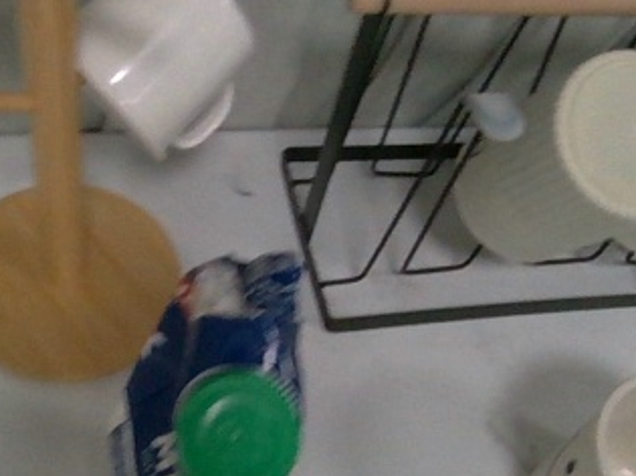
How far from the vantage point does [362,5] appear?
347 mm

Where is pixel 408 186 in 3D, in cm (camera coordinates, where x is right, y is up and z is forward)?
(5.6, 3.1, 52.1)

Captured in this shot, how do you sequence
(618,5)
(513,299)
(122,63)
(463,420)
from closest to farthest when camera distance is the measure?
(122,63) → (618,5) → (463,420) → (513,299)

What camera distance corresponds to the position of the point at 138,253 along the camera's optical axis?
434 mm

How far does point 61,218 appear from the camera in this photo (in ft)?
1.198

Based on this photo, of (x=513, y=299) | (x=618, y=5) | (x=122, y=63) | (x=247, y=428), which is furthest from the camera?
(x=513, y=299)

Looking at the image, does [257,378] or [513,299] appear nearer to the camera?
[257,378]

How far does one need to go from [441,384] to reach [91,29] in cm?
25.7

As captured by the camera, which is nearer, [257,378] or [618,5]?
[257,378]

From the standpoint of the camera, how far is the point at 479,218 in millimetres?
415

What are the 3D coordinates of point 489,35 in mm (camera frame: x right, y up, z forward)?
(93, 111, 470)

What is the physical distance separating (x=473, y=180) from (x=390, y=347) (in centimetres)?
10.3

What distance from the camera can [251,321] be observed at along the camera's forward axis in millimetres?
198

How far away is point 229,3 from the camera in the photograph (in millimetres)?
336

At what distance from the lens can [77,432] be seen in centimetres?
37.8

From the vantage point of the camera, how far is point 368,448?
40.8cm

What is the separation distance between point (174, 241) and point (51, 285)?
80 millimetres

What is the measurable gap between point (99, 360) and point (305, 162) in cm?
19.0

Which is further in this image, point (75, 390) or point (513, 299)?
point (513, 299)

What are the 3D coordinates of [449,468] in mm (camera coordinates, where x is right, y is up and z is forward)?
(66, -118, 412)

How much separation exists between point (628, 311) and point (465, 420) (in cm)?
14.1

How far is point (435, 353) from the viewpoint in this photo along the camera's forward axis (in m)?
0.454

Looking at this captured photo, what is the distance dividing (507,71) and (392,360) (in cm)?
17.9
